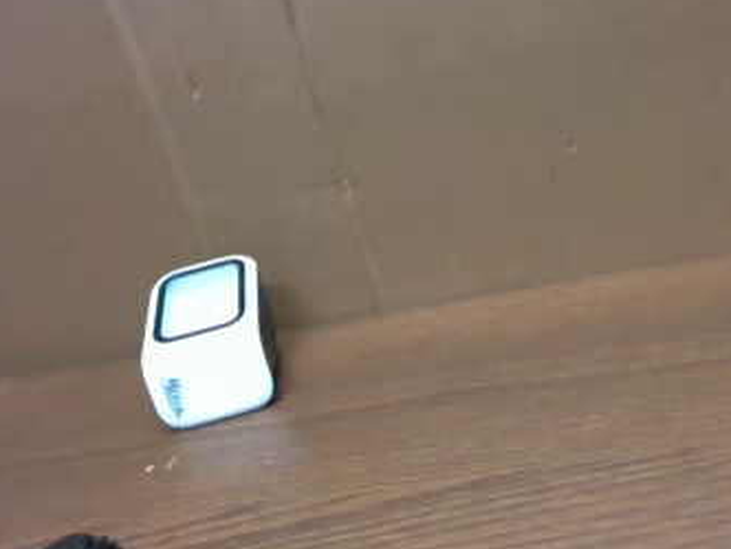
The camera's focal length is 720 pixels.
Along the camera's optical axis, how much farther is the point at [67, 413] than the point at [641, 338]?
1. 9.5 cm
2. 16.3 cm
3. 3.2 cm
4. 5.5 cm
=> 2
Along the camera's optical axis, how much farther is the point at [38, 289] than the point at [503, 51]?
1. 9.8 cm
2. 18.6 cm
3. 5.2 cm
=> 2
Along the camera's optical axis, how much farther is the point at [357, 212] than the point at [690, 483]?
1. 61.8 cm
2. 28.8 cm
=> 2
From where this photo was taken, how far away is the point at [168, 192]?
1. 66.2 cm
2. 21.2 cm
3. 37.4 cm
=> 1
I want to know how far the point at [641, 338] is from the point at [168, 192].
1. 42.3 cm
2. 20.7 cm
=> 1
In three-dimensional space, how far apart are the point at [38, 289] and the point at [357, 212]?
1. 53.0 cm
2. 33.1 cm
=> 2
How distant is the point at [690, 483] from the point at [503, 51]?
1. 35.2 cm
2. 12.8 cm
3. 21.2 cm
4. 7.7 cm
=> 1
